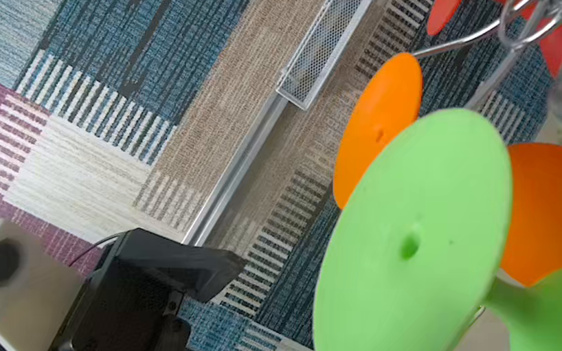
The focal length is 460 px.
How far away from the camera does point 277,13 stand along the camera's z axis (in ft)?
2.47

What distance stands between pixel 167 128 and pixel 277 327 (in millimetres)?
369

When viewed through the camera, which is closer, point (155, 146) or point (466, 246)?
point (466, 246)

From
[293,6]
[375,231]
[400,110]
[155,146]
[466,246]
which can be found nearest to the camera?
[466,246]

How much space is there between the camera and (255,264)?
33.04 inches

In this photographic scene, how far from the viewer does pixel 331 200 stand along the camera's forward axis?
0.81m

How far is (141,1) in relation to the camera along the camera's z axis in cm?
75.4

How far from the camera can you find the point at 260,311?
857 millimetres

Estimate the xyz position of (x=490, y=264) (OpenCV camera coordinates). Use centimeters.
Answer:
(4.7, 1.9, 9.8)

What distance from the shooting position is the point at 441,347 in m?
0.10

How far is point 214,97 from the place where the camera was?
0.78 metres

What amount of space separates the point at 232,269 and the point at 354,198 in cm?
15.8

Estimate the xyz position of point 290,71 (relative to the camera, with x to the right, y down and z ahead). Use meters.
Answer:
(0.019, -0.151, 0.726)

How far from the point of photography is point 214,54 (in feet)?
2.52

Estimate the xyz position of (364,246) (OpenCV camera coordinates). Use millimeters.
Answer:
(28, 21, 151)

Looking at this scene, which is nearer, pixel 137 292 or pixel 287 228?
pixel 137 292

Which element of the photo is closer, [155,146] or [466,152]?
[466,152]

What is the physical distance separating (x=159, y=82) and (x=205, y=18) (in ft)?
0.39

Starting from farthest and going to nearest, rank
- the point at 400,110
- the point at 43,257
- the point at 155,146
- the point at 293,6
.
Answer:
1. the point at 155,146
2. the point at 293,6
3. the point at 43,257
4. the point at 400,110

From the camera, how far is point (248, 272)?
33.17 inches

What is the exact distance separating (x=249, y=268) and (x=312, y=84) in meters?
0.32

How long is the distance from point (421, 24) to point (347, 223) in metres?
0.67

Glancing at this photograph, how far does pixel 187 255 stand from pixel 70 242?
581mm
